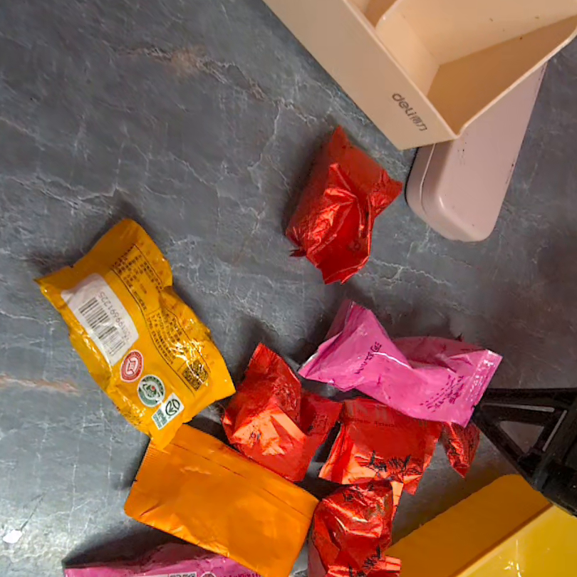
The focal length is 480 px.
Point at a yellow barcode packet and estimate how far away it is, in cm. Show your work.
Pixel: (142, 342)
Endpoints: (88, 252), (190, 418)
Apparent span = √((190 − 88)² + (418 − 252)²) = 195 px
True span ≈ 9.5 cm
Depth = focal length × true span / apparent span = 480 × 9.5 / 195 = 23.4 cm
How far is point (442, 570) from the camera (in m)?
0.336
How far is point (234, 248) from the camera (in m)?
0.279
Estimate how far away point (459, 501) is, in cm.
41.5
